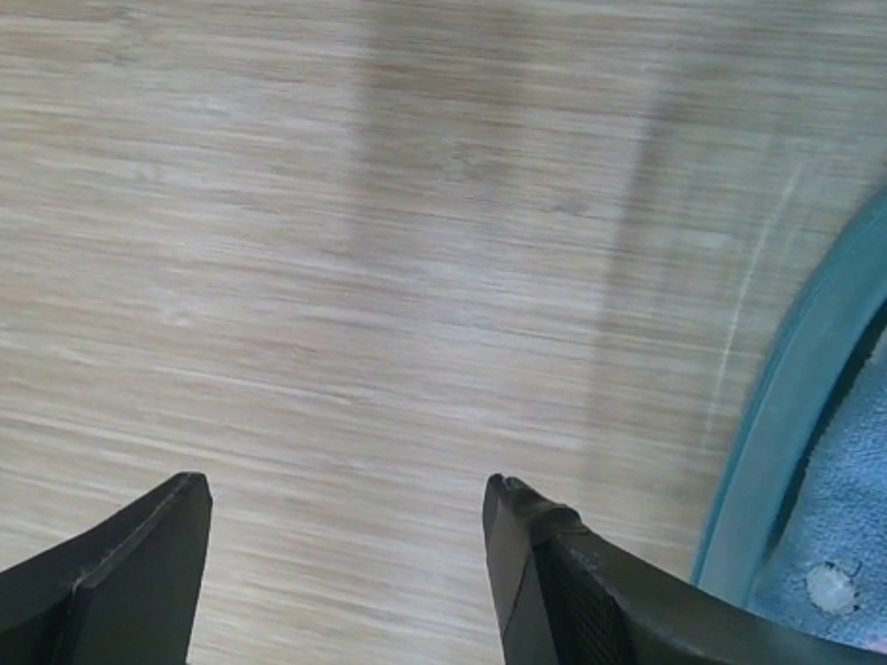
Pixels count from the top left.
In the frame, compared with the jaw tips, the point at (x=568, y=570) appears lower.
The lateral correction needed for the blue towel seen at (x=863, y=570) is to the right.
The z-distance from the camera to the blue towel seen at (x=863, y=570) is 19.0 cm.
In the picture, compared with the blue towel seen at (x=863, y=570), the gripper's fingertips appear higher.
